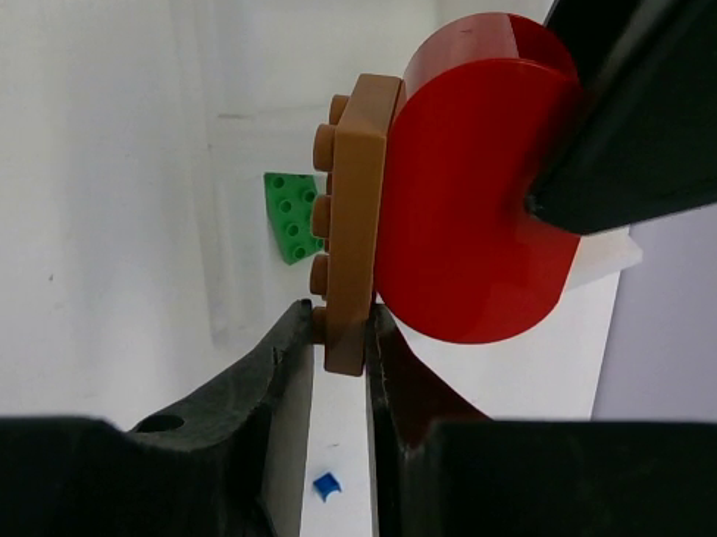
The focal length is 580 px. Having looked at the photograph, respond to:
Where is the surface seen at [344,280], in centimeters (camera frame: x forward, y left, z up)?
(12.7, 0.3, -0.3)

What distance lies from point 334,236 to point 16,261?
23.8cm

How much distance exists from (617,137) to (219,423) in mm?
70

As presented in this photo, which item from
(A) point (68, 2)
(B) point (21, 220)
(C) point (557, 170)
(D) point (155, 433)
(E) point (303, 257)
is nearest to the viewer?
(D) point (155, 433)

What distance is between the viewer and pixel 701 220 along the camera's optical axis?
50.4 cm

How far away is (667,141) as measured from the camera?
0.084m

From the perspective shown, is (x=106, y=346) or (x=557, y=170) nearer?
(x=557, y=170)

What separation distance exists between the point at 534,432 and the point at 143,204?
310mm

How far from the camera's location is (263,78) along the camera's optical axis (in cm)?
32.2

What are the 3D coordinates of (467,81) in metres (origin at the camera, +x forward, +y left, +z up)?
(0.097, -0.019, 0.032)

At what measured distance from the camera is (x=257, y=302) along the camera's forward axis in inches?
12.75

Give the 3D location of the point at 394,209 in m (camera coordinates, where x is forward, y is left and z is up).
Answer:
(0.114, -0.007, 0.012)

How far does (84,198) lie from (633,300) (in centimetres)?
50.7

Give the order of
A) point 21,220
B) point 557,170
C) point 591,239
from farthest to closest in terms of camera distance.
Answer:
point 591,239 → point 21,220 → point 557,170

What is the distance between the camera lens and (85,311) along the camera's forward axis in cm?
31.7

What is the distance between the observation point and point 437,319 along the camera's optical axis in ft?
0.420

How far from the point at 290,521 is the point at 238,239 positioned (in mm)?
224

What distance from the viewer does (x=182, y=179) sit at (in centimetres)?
32.0

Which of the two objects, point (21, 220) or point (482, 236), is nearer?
point (482, 236)

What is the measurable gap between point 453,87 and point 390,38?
11.05 inches

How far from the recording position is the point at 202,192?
32.6 cm

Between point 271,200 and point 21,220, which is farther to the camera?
point 271,200

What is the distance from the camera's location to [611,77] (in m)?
0.082
